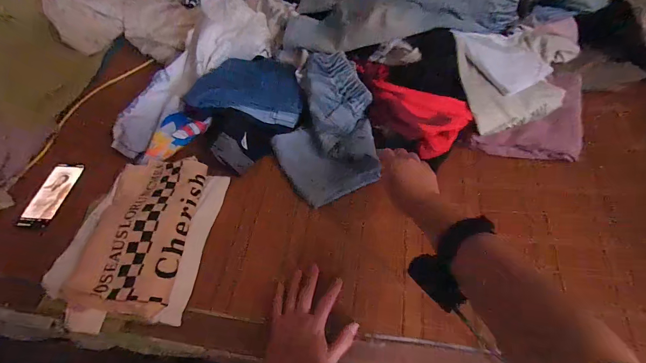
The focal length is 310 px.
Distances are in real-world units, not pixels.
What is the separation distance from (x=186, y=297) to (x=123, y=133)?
0.413 metres

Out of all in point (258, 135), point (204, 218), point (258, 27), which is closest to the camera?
point (204, 218)

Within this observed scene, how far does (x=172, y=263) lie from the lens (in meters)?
0.517

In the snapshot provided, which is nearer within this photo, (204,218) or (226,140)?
(204,218)

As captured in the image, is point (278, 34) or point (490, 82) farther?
point (278, 34)

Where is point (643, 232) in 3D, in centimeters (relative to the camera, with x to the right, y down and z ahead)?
(68.1, 11.0, 66.7)

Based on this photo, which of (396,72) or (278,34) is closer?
(396,72)

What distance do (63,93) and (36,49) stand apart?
0.393 feet

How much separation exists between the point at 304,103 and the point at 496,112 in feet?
1.254

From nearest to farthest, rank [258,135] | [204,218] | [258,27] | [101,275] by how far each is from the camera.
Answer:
[101,275] → [204,218] → [258,135] → [258,27]

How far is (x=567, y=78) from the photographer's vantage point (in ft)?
2.097

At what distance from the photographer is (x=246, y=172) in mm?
644

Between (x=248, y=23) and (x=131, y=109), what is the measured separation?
33.9 cm

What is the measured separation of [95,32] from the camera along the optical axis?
0.942 meters

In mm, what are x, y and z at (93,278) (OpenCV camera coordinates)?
(-362, 153, 494)

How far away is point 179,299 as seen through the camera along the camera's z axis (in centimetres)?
50.6

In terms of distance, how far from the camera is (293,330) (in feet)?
1.521

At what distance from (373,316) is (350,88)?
16.53 inches

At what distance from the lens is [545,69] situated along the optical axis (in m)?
0.655

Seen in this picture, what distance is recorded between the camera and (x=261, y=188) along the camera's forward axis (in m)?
0.626

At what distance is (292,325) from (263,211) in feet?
0.711

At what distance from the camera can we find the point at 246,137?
0.666 meters

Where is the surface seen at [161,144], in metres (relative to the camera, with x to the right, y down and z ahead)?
(-0.348, -0.080, 0.676)
